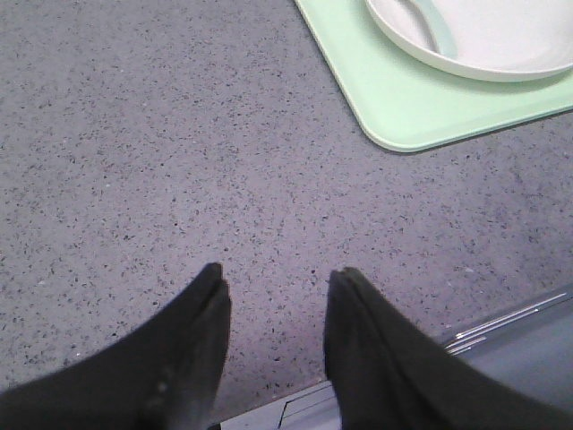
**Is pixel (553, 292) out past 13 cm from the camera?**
yep

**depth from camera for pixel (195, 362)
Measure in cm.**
8.4 cm

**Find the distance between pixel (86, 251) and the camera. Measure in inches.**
11.5 in

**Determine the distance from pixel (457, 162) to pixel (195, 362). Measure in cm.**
29.8 cm

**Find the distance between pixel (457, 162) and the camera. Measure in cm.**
33.7 cm

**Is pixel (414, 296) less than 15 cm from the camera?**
nope

